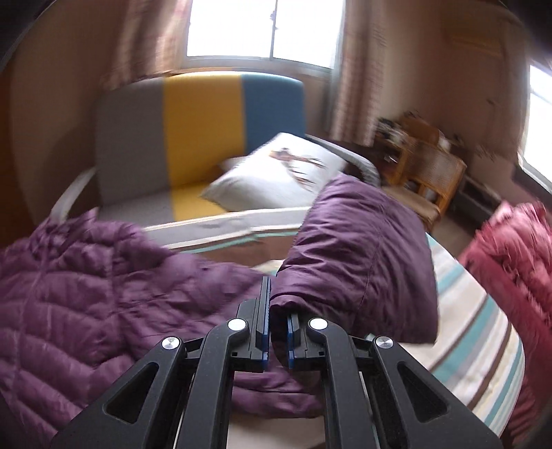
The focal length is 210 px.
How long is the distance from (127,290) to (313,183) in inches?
22.98

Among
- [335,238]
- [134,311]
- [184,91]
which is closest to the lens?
[335,238]

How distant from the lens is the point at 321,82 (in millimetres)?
1150

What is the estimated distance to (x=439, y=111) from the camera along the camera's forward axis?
1.478 m

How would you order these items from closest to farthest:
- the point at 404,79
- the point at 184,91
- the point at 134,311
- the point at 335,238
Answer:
the point at 335,238, the point at 134,311, the point at 184,91, the point at 404,79

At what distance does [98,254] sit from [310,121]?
1.379 metres

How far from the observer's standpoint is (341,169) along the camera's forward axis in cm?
78.7

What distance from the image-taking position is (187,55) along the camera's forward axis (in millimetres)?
813

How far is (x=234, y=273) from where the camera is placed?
0.208 meters

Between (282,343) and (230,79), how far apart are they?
1.016 metres

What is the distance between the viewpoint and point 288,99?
933mm

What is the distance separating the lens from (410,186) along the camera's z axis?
1107mm

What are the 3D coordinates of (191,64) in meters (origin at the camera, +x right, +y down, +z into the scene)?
(-0.474, -0.912, 0.845)

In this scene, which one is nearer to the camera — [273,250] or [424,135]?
[273,250]

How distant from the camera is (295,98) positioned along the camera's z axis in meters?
0.949

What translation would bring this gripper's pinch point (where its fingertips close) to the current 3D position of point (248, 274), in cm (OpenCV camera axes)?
(-2.9, 0.9, 8.3)

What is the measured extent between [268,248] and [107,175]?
860mm

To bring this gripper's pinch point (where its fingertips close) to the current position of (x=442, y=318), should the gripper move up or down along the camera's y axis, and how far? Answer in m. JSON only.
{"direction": "down", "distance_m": 0.070}

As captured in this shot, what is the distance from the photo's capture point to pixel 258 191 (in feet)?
1.857

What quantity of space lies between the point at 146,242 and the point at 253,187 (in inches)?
15.40

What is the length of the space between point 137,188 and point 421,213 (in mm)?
1280

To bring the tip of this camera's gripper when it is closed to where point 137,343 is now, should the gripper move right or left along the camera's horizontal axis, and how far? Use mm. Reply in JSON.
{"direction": "left", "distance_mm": 109}

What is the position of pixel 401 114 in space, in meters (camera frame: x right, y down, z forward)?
(1.060, -0.977, 1.395)

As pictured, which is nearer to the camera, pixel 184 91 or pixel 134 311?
pixel 134 311

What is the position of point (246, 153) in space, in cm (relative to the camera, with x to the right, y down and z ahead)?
(-14.0, -34.8, 93.8)

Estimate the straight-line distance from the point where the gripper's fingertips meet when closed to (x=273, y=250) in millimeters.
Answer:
134
